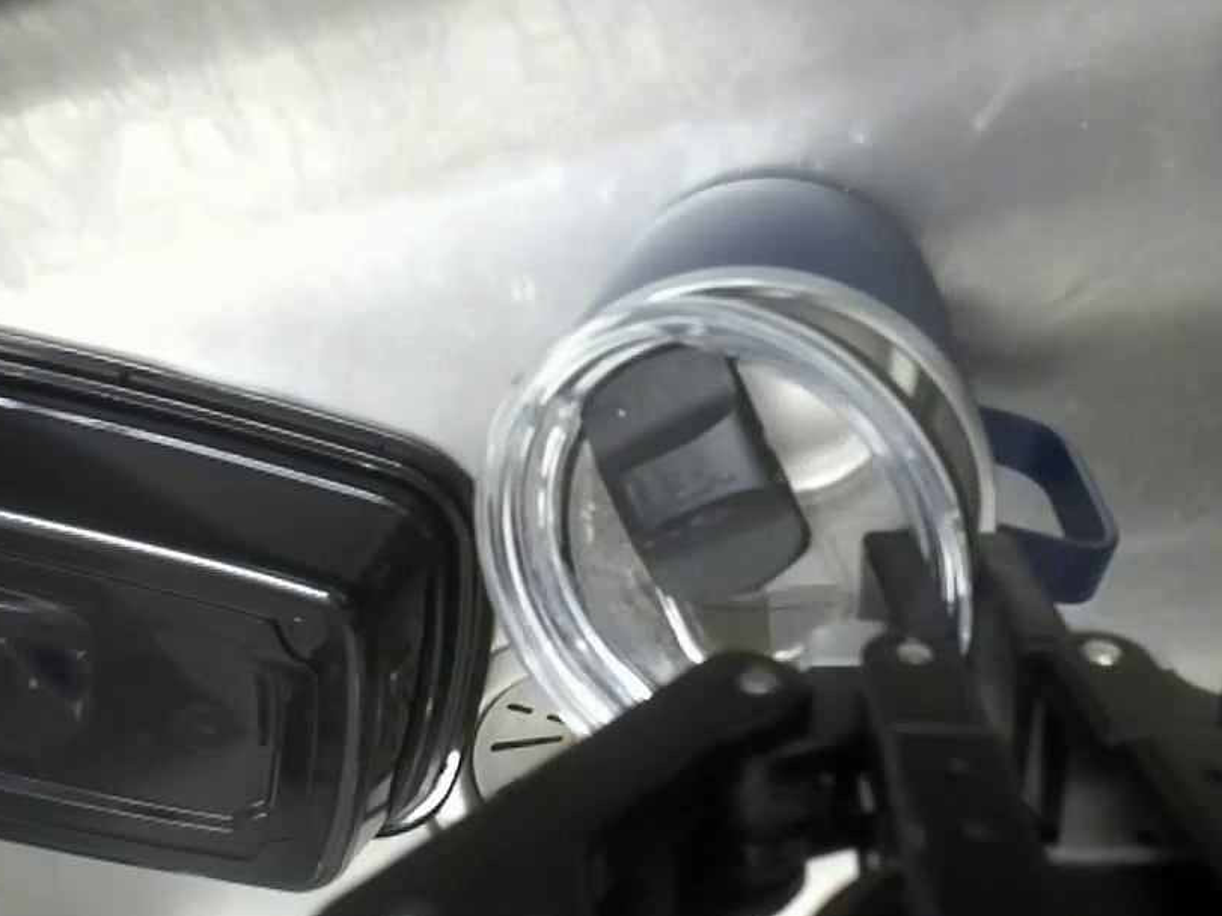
Question: Grasp planning: width of the dark slider in cm? Number only.
Answer: 3.0

Question: Work out how long the dark slider is. (Unit: cm) Number only.
Answer: 4.6

